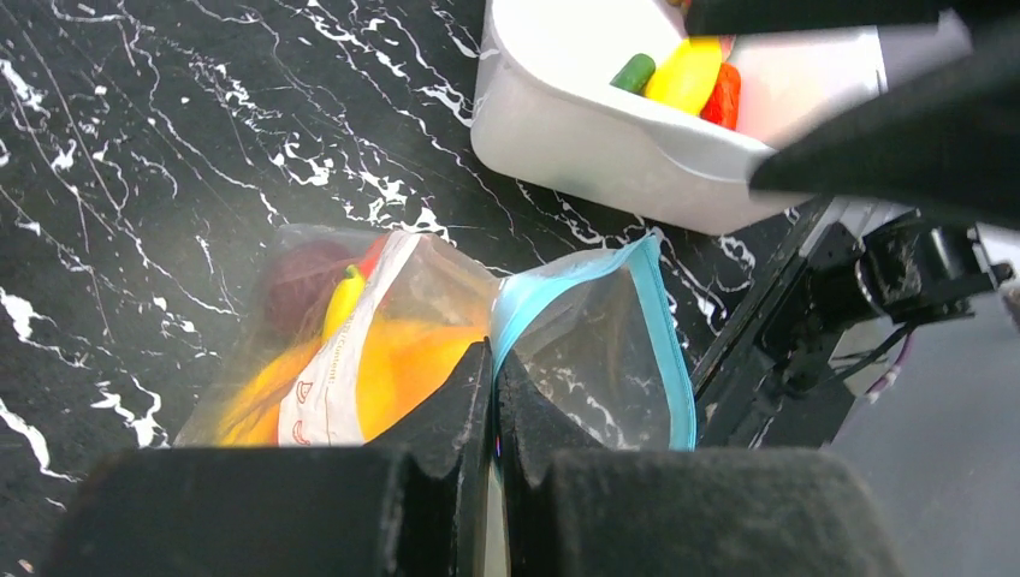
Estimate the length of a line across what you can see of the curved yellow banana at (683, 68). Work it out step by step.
Physical size ≈ 4.6 cm
Opposite edges: (667, 62), (714, 80)
Size in the image = √((714 - 667)² + (80 - 62)²) = 50 px
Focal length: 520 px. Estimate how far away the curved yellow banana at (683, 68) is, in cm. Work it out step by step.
Distance = focal length × physical size / size in the image = 520 × 4.6 / 50 = 47.8 cm
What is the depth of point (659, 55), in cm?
53.2
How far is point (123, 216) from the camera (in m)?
0.321
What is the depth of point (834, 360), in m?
0.497
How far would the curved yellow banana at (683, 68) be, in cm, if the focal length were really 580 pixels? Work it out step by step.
Distance = focal length × physical size / size in the image = 580 × 4.6 / 50 = 53.4 cm
